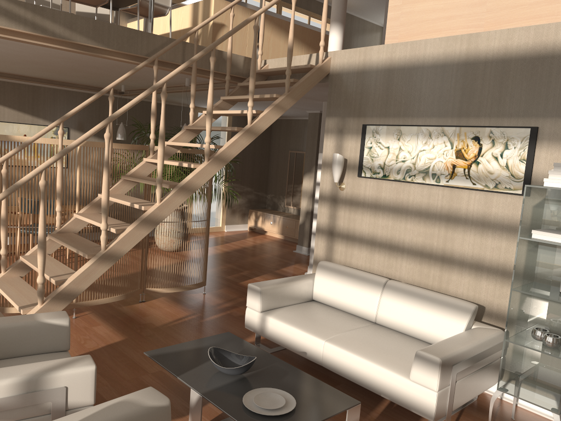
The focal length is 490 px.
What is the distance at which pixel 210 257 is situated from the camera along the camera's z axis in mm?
7463

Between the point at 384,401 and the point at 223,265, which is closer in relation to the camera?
the point at 384,401

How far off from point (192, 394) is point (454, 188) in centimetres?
251

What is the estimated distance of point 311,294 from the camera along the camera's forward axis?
4.34 metres

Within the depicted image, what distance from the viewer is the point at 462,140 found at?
3799mm

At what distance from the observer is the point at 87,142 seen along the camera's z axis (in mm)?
4364

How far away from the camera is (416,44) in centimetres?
410

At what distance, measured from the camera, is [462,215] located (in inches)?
151

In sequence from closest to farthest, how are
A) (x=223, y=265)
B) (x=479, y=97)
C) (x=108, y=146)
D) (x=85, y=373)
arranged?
(x=85, y=373)
(x=108, y=146)
(x=479, y=97)
(x=223, y=265)

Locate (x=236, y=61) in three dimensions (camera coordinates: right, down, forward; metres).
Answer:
(-0.48, -1.63, 5.32)

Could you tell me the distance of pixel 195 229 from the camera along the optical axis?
30.9 ft

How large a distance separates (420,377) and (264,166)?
786cm

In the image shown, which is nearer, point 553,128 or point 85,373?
point 85,373

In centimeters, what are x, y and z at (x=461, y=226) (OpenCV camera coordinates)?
(143, 12, 384)

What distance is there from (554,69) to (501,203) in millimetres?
982

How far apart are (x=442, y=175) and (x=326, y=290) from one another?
136 cm

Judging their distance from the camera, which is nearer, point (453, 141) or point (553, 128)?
point (553, 128)

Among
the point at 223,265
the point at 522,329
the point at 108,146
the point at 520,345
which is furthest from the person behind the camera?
the point at 223,265

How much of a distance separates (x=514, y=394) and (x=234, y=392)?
1.70 m

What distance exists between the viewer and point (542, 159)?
134 inches

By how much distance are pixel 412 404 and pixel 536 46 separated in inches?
101

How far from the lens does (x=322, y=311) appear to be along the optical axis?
404 centimetres

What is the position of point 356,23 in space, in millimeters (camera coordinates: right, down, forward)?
(1850, -4516, 11762)
